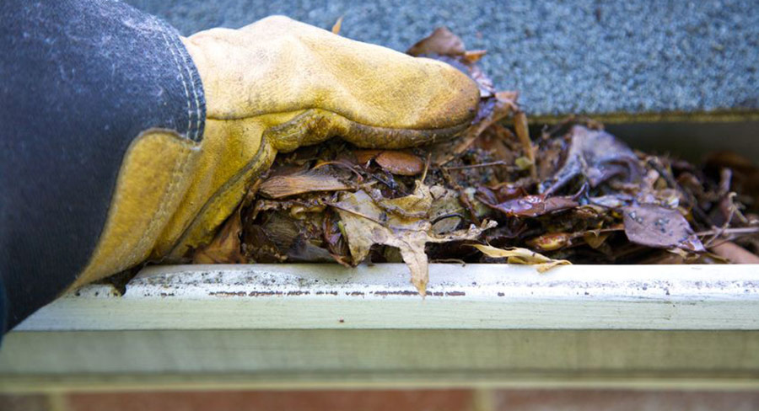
- How far back from the lens is the twig located at (481, 165)? Round it.
- 54 cm
- Which is closer to where the photo was taken from, pixel (629, 166) or the decaying leaf located at (396, 230)?
- The decaying leaf located at (396, 230)
- Tell me how far into the scene the yellow leather work glove sits, measured from the camera. Round it.
- 48 cm
- Roughly how far is the yellow leather work glove located at (263, 124) from the twig located at (481, 165) in the actual scene? Round it.
- 12 cm
- Between pixel (629, 166) and the decaying leaf located at (396, 230), how far is it? Round it.
- 16 cm
- What's the depth to pixel (286, 309)? Round it.
- 49 cm
- Can you estimate how far pixel (286, 309) is from pixel (15, 34)? Round it.
- 17 cm
- what is distance of pixel (15, 34) to the camera
Round it.
- 44 cm
